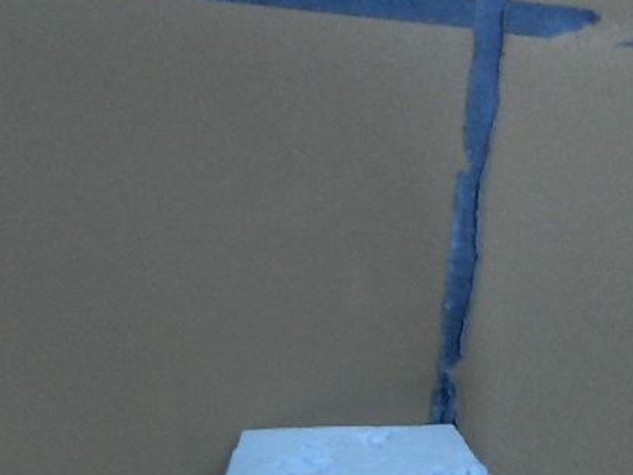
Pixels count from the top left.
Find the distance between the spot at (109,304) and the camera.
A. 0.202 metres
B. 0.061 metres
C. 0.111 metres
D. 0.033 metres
A. 0.202 metres

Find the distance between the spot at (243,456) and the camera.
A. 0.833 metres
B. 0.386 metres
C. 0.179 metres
C. 0.179 metres

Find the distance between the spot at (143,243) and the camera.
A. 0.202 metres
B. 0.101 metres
A. 0.202 metres

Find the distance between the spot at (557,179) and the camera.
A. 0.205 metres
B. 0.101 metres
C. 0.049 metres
A. 0.205 metres

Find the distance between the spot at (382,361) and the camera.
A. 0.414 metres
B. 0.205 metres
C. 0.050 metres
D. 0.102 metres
B. 0.205 metres

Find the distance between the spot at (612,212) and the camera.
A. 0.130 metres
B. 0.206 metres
B. 0.206 metres

